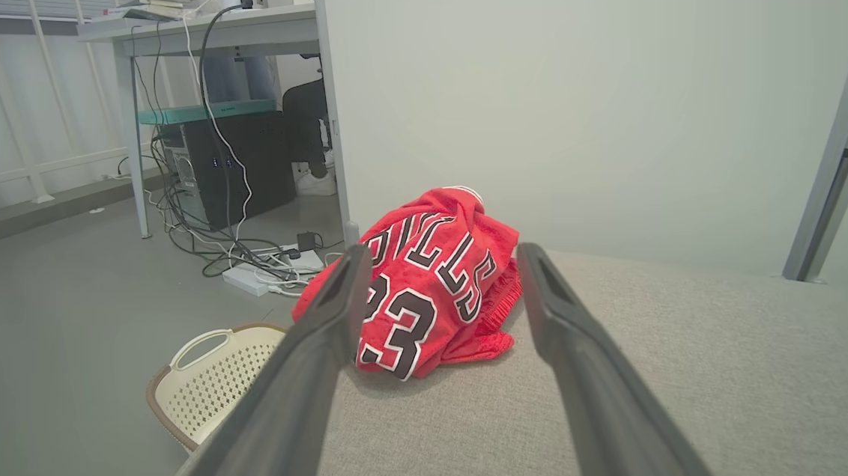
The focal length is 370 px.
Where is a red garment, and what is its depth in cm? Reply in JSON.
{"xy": [446, 285], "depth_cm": 27.9}
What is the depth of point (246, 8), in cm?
103.7
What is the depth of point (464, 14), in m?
0.721
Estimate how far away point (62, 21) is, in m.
2.013
